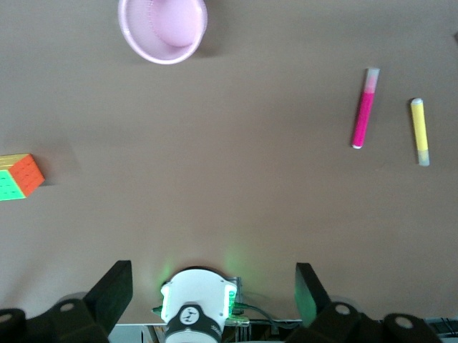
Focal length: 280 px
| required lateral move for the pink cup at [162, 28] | Left |
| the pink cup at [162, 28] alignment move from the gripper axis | Left 8.5 cm, then up 24.4 cm |
